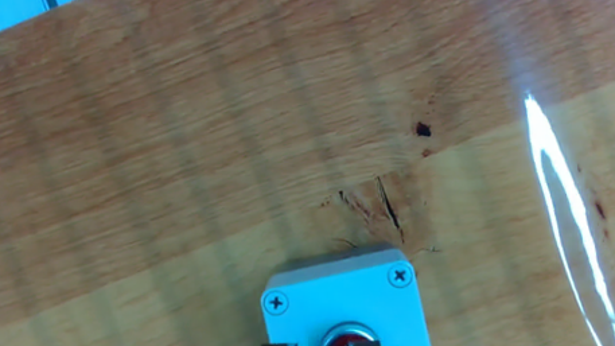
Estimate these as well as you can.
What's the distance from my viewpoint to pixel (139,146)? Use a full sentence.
Pixel (139,146) appears at a camera distance of 37.2 centimeters.
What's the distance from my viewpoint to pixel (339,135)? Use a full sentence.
Pixel (339,135) appears at a camera distance of 36.7 centimeters.
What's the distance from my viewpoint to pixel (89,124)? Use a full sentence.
Pixel (89,124) appears at a camera distance of 37.3 centimeters.
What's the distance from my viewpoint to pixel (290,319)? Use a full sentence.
Pixel (290,319) appears at a camera distance of 28.6 centimeters.
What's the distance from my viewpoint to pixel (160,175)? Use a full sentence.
Pixel (160,175) appears at a camera distance of 37.2 centimeters.
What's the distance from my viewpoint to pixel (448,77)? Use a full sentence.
Pixel (448,77) appears at a camera distance of 36.4 centimeters.
